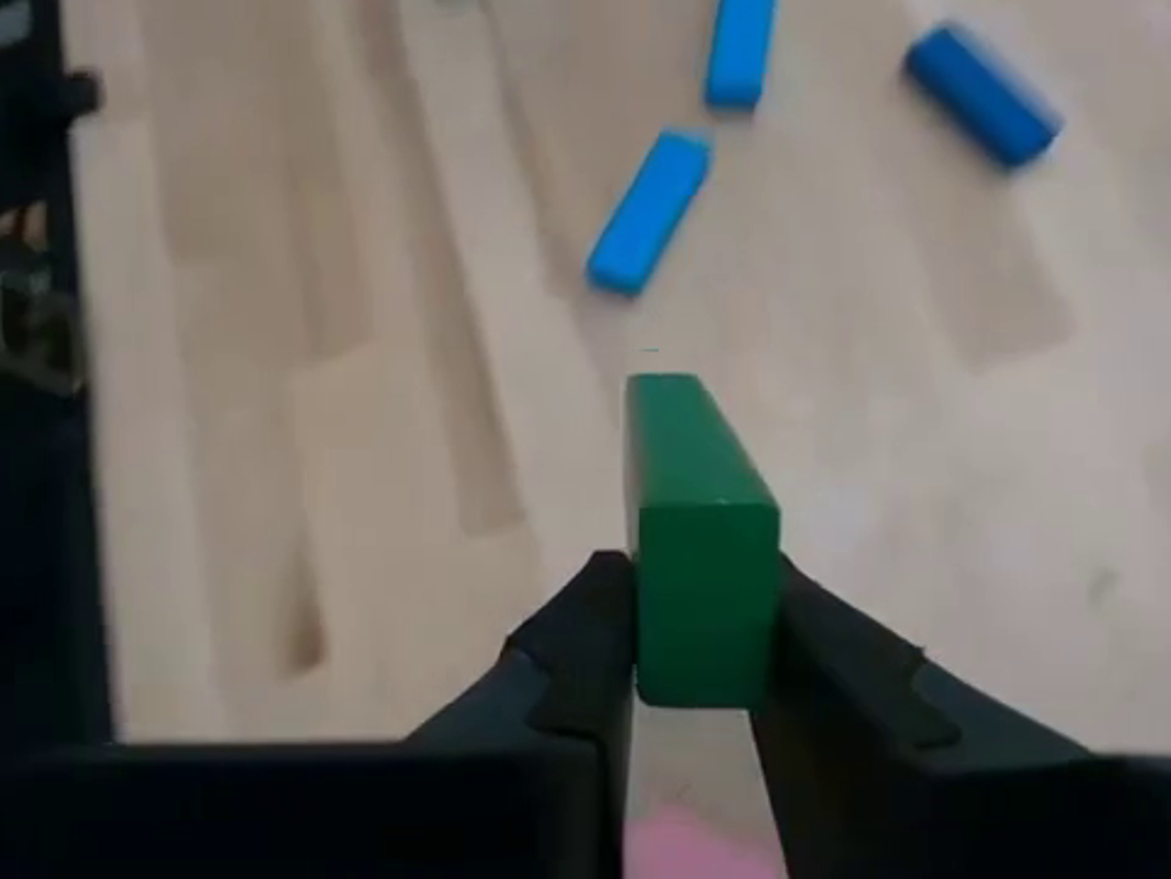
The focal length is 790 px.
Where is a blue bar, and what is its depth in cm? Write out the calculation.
Pixel: (672, 174)
Opposite edges: (624, 198), (675, 227)
Size in pixels = sqrt((675 - 624)**2 + (227 - 198)**2) = 59 px
Actual size ~ 2.6 cm
Distance = focal length * actual size / size in pixels = 790 * 2.6 / 59 = 34.8 cm
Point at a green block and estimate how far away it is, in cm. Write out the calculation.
Pixel: (698, 496)
Opposite edges: (630, 540), (777, 540)
Size in pixels = 777 - 630 = 147 px
Actual size ~ 1.6 cm
Distance = focal length * actual size / size in pixels = 790 * 1.6 / 147 = 8.6 cm
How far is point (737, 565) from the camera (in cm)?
8.5
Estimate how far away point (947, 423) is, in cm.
31.4
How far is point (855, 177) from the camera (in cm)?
35.0
